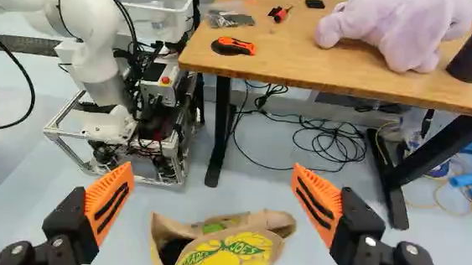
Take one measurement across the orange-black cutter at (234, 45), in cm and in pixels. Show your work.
Physical size ~ 11.3 cm
Endpoints: (211, 45), (254, 45)
Size in the image = 254 - 211 = 43 px
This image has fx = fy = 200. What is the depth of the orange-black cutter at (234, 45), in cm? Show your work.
Depth = focal length * physical size / size in the image = 200 * 11.3 / 43 = 52.6 cm
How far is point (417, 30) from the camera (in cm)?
40.2
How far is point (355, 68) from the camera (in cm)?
48.6
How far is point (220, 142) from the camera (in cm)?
101.4
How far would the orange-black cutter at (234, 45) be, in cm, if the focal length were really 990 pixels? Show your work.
Depth = focal length * physical size / size in the image = 990 * 11.3 / 43 = 260.2 cm
